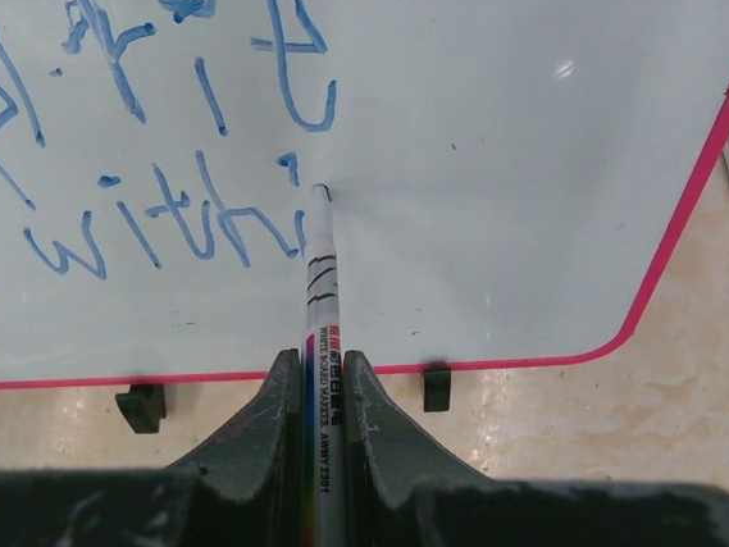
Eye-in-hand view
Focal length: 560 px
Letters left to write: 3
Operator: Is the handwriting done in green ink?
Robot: No, the handwriting is in blue ink.
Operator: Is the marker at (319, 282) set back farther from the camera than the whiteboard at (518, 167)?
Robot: No.
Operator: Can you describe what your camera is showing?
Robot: My gripper is holding a marker against a white surface with blue handwriting on it, above a beige marbled background.
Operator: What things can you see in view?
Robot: I can see a whiteboard with a pink edge, blue handwriting, a marker, my dark gripper, small black blocks and a beige marbled surface.
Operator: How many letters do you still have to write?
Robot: 3 letters
